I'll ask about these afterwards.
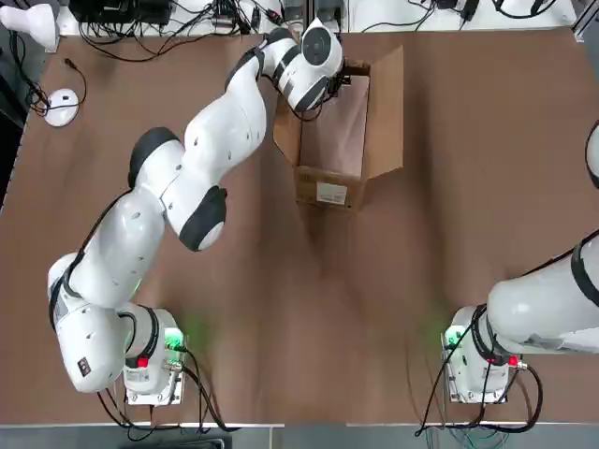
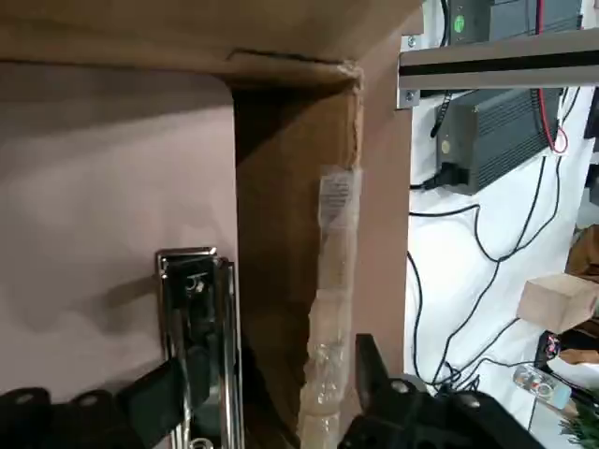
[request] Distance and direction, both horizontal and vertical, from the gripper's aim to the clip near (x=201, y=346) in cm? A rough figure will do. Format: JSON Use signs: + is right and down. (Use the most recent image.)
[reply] {"right_cm": -3, "down_cm": -1}
